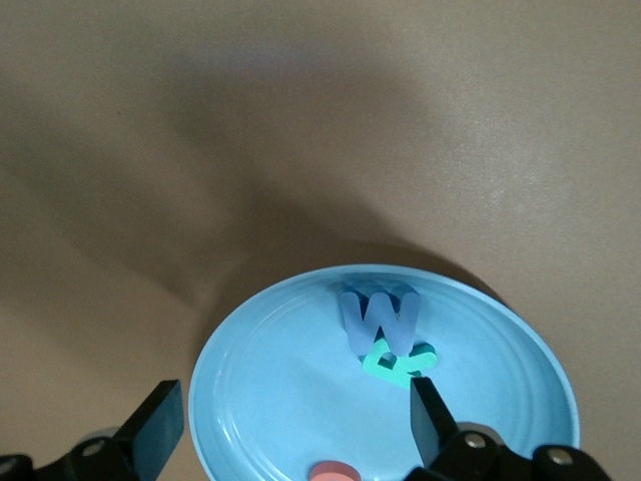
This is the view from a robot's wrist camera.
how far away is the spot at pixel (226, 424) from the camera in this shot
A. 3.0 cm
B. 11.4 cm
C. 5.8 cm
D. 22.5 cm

D

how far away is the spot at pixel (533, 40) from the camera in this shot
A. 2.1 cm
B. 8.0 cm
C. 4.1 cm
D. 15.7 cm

D

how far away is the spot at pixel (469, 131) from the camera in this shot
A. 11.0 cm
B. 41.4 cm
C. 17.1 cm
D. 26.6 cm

C

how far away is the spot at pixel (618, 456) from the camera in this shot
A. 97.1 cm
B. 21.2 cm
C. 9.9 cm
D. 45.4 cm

B

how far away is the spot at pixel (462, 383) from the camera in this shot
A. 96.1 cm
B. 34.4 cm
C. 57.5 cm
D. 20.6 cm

D

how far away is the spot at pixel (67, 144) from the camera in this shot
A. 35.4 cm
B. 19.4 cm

B

